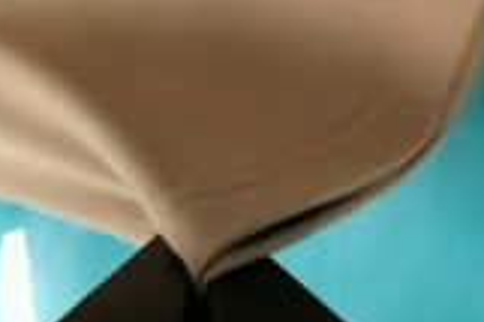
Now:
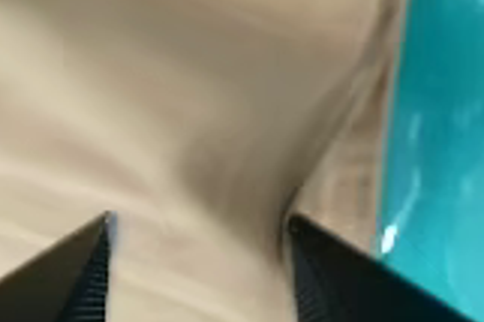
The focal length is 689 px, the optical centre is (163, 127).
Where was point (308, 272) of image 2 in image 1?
on the gripper
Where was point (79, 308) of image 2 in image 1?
on the gripper
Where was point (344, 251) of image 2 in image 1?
on the gripper
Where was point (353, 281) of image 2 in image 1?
on the gripper
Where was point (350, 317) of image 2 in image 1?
on the gripper
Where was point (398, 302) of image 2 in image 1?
on the gripper
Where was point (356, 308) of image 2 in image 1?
on the gripper
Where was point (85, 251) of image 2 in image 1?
on the gripper
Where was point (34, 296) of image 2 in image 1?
on the gripper
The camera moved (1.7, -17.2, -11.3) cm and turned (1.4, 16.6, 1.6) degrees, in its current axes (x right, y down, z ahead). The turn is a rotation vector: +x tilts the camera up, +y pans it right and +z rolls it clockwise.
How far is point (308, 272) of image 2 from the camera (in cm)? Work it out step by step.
Same point in image 1: it moves with the camera, so can't triangulate
Estimated depth ≈ 15.3 cm
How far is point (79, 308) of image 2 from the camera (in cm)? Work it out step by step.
Same point in image 1: it moves with the camera, so can't triangulate
Estimated depth ≈ 13.3 cm
